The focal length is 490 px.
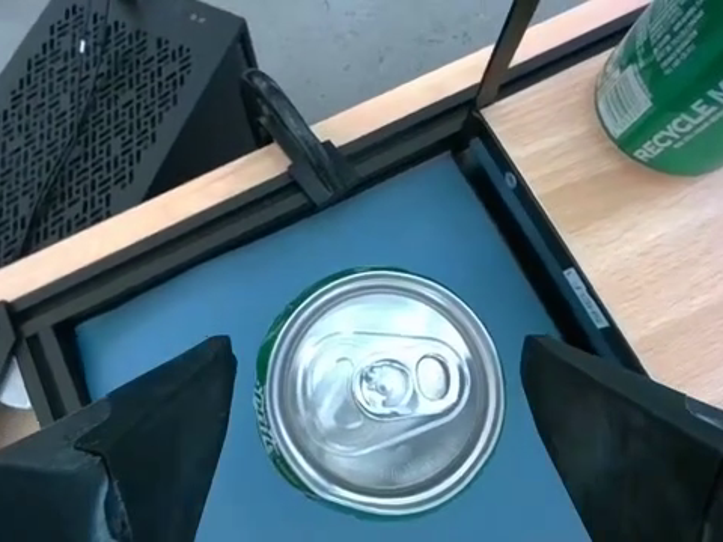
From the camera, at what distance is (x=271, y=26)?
1.20 meters

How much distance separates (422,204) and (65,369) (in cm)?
17.5

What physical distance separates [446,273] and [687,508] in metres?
0.17

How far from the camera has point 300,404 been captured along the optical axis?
0.357ft

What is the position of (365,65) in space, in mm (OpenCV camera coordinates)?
(7, -495, 1180)

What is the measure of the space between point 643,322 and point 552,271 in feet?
0.13

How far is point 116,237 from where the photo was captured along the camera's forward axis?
21.1cm

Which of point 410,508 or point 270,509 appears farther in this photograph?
point 270,509

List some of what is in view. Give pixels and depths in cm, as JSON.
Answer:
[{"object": "can", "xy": [384, 390], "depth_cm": 11.0}]

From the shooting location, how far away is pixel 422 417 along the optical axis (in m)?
0.11

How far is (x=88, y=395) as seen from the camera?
201 mm

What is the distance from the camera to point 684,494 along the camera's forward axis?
6.6 cm

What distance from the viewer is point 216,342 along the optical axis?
100 mm

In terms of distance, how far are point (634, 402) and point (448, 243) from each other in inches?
6.39

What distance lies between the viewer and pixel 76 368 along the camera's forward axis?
201mm

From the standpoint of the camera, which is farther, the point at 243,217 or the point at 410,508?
the point at 243,217

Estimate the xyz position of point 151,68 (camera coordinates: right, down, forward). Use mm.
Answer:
(-240, -231, 541)

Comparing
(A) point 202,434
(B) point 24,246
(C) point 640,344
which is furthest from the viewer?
(B) point 24,246
